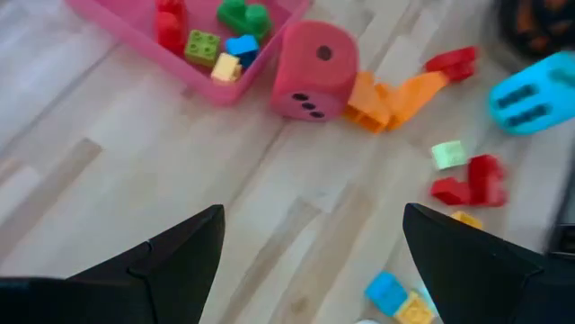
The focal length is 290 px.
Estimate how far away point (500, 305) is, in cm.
6.4
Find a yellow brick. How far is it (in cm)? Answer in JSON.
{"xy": [226, 71], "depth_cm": 31.6}
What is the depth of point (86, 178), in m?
0.294
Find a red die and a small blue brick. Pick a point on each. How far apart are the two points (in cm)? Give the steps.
Red die: at (318, 58), depth ≈ 28.9 cm
Small blue brick: at (386, 292), depth ≈ 30.6 cm
Difference in the image plane ≈ 25.2 cm
Depth difference = 30.6 - 28.9 = 1.7 cm
Straight-line distance = sqrt(difference in the image plane^2 + depth difference^2) = sqrt(25.2^2 + 1.7^2) = 25.3 cm
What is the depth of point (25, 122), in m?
0.294
